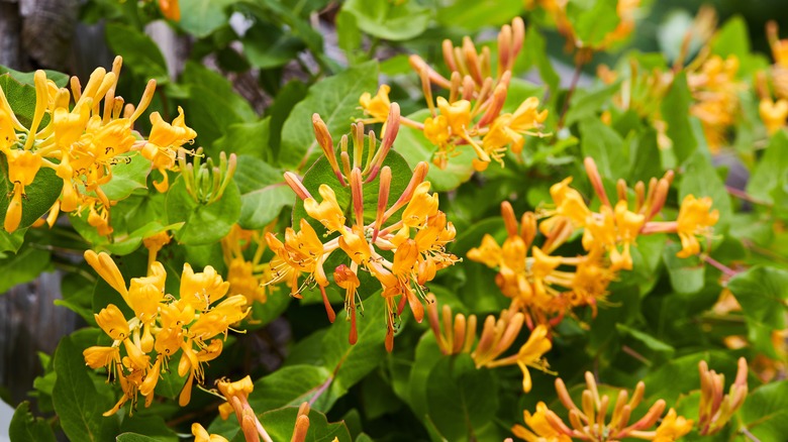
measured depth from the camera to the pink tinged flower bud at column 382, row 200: 43 cm
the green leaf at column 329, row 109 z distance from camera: 55 cm
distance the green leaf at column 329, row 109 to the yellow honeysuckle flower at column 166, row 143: 12 cm
